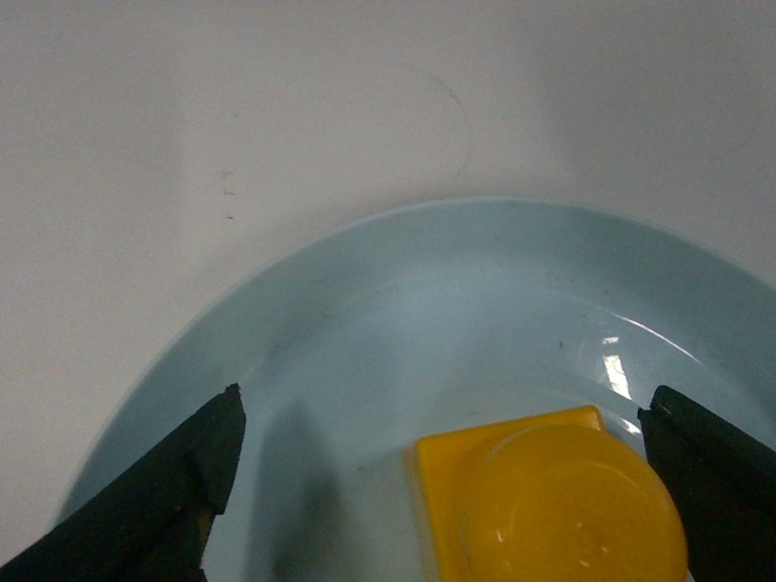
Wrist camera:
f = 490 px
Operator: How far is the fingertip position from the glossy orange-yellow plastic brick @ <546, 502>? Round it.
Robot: 3 centimetres
